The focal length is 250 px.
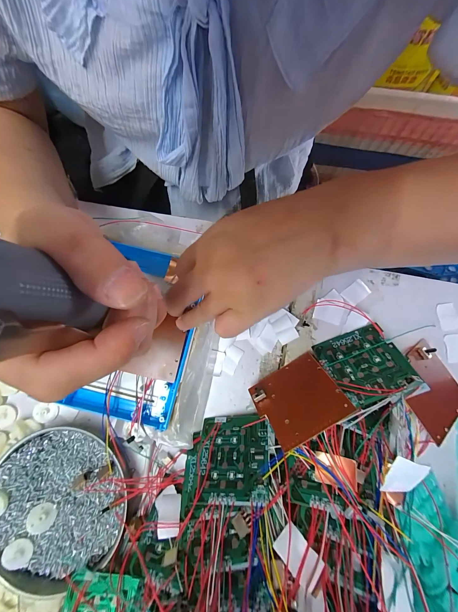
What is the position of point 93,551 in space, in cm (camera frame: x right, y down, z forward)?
(-12.9, 23.3, 23.4)

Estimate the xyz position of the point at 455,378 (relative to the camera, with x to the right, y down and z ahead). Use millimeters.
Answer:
(240, 76, 258)

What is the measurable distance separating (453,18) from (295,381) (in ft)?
0.876

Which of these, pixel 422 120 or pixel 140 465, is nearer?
pixel 140 465

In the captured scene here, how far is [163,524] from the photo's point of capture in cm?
21.3

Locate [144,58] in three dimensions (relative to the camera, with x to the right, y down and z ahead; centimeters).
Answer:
(-6.0, -17.5, 17.4)

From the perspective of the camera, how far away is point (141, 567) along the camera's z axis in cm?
20.2

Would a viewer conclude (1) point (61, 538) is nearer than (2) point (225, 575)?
No

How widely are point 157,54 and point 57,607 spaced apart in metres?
0.470

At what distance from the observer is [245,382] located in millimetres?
270

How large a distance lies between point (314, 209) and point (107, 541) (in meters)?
0.341

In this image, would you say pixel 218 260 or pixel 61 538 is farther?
pixel 61 538

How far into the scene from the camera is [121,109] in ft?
0.668

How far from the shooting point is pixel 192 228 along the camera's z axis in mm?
303

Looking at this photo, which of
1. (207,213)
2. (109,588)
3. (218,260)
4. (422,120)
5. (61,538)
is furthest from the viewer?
(422,120)

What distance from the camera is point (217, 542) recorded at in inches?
7.20

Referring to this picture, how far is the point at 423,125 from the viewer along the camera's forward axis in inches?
27.91

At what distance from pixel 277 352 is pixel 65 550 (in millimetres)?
280

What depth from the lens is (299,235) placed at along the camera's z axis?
0.154 metres

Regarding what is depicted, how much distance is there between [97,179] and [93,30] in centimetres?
23.1

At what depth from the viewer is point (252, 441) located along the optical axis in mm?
232

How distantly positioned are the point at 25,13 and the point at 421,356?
427 millimetres

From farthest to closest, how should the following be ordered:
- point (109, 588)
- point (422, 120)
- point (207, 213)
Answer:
1. point (422, 120)
2. point (207, 213)
3. point (109, 588)
